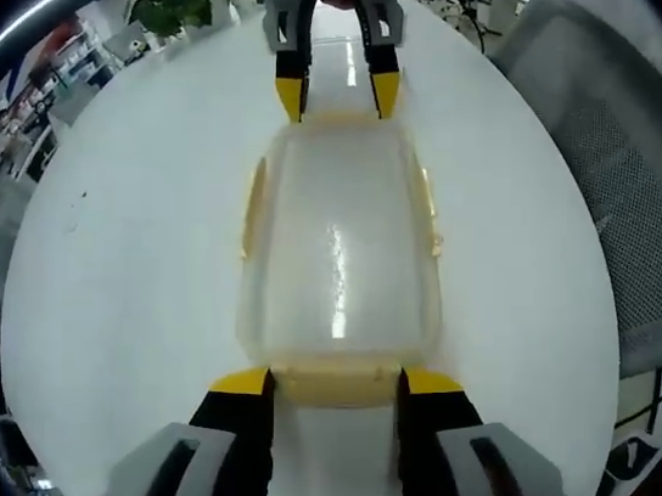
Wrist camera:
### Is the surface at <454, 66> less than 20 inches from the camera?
yes

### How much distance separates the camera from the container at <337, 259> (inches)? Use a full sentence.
The depth of the container at <337, 259> is 6.1 inches.

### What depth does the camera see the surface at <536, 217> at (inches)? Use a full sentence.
Along the camera's viewing axis, the surface at <536, 217> is 5.7 inches out.

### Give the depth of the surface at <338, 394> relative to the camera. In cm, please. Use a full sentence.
The surface at <338, 394> has a depth from the camera of 11.4 centimeters.

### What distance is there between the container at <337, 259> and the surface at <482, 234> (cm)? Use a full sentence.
A straight line from the container at <337, 259> to the surface at <482, 234> would be 9.6 centimeters long.

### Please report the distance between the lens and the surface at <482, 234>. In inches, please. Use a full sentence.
The estimated depth of the surface at <482, 234> from the camera is 5.8 inches.

